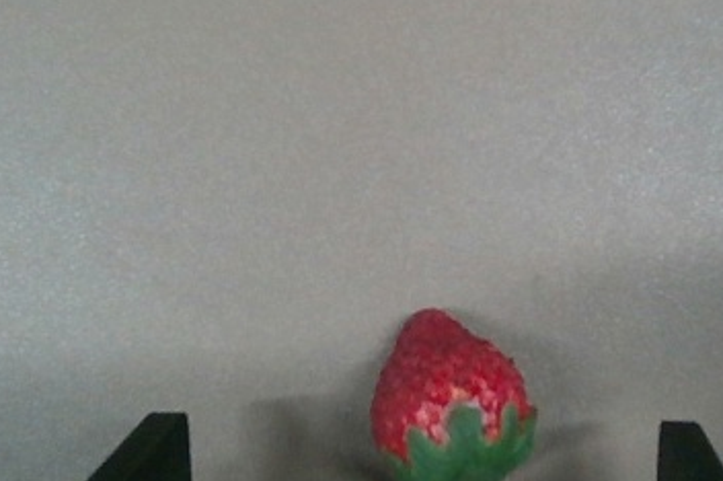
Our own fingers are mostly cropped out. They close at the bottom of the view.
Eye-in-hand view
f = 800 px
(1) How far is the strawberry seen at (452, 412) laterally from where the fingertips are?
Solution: 0.006 metres to the right
